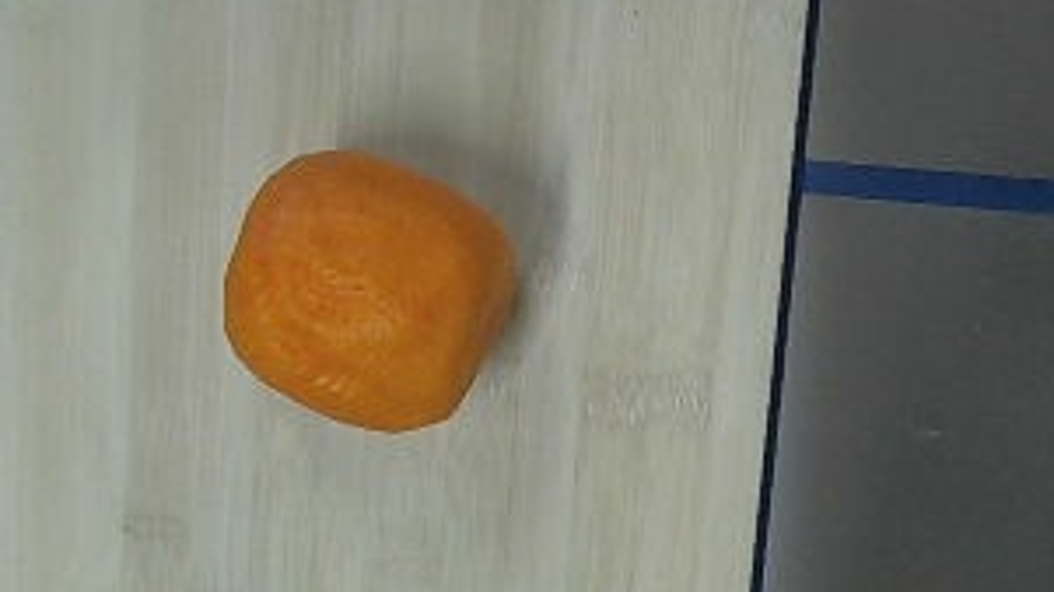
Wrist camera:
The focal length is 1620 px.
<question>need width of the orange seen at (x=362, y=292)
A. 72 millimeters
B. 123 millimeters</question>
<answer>A</answer>
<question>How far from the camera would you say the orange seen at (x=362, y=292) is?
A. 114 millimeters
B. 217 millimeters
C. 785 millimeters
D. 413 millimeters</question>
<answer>D</answer>
